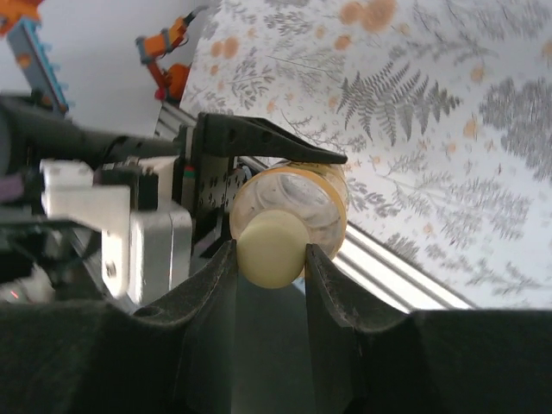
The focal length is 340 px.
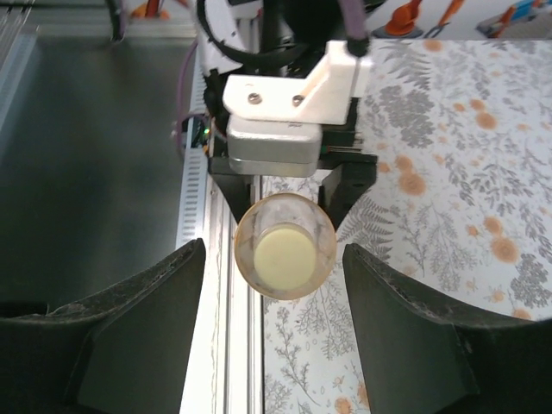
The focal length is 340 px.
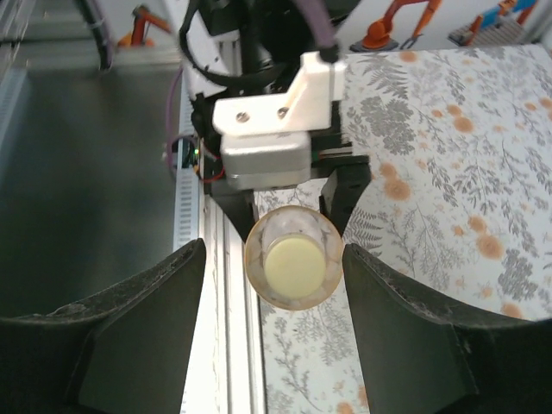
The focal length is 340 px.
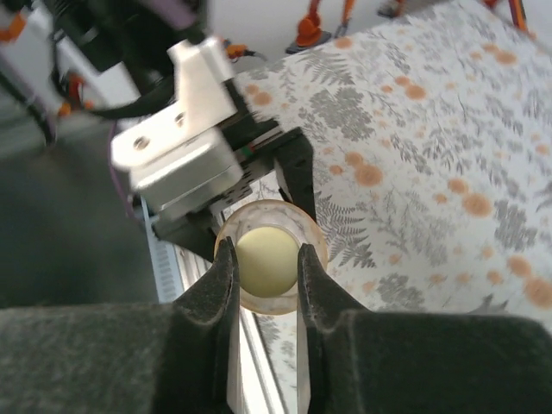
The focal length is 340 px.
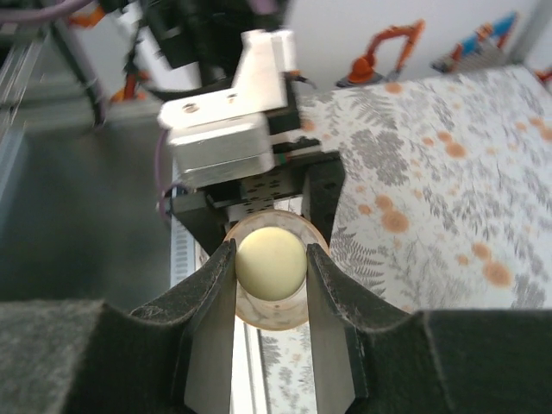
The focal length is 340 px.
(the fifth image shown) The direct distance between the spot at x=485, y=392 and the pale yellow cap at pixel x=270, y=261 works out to 10.7 cm.
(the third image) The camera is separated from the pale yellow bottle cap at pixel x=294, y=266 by 16.1 cm.
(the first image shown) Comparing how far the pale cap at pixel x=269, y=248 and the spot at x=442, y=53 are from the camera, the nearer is the pale cap at pixel x=269, y=248.
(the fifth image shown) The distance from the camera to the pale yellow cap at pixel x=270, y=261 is 13.5 cm.
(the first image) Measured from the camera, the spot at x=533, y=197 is 33.2 cm away.
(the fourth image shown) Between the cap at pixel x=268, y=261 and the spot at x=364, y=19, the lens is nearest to the cap at pixel x=268, y=261.
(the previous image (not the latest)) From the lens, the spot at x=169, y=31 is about 19.5 cm away.
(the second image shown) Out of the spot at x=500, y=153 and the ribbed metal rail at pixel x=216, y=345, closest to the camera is the ribbed metal rail at pixel x=216, y=345.
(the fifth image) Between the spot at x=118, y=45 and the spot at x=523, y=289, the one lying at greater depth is the spot at x=118, y=45.
